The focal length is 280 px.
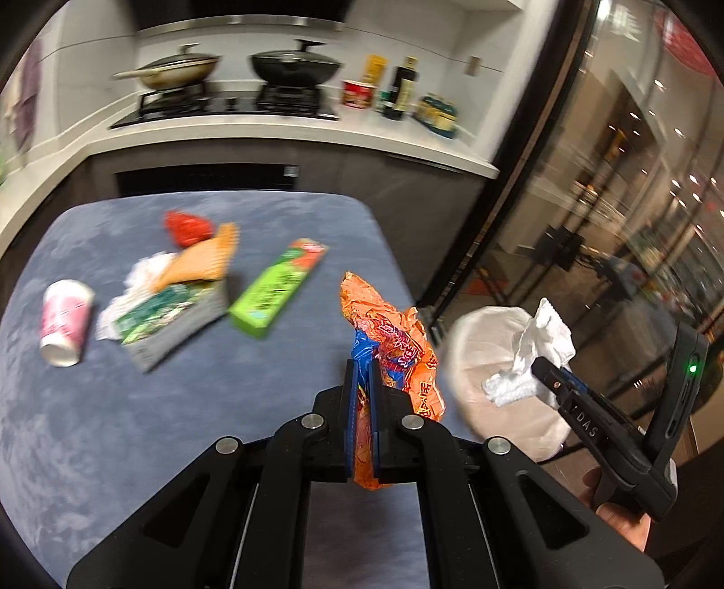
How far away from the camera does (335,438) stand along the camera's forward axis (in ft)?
0.24

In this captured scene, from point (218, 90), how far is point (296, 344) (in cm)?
118.1

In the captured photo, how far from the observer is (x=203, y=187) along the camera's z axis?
66.2 centimetres

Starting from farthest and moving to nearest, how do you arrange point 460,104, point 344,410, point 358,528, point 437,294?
point 437,294
point 460,104
point 358,528
point 344,410

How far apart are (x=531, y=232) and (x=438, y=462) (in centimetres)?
89.9

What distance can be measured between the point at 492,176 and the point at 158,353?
100.6 cm

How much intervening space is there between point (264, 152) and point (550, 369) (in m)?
0.76

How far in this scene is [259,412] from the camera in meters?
0.23

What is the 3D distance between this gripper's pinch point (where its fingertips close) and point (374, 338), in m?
0.02

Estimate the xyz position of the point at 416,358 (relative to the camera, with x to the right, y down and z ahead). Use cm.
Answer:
(3.0, 3.6, 15.0)

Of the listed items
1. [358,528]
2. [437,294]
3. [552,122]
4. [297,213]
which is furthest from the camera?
[437,294]

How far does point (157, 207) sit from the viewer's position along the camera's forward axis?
37.3 centimetres

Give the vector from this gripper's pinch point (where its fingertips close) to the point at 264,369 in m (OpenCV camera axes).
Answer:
(-0.099, 0.040, 0.131)

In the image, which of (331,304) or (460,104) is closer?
(331,304)

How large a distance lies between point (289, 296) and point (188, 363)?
0.442ft

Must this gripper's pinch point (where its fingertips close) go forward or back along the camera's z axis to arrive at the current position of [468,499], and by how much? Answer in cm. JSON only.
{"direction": "back", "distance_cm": 8.4}

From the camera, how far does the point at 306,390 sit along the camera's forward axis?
260mm

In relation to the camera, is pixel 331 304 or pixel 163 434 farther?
pixel 331 304

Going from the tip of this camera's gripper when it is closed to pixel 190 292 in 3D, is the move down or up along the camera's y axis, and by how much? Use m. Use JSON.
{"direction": "up", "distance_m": 0.036}

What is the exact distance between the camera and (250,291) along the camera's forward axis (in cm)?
28.4

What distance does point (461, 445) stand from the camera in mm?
72

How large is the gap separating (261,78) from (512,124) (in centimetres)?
84.8

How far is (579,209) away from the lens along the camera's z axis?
0.57 meters

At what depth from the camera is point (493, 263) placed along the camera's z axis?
0.93 meters

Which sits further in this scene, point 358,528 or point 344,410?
point 358,528

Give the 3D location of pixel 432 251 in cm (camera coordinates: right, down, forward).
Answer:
(27.6, -17.0, 107.8)

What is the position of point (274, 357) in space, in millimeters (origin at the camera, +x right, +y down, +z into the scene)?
(-92, 65, 274)
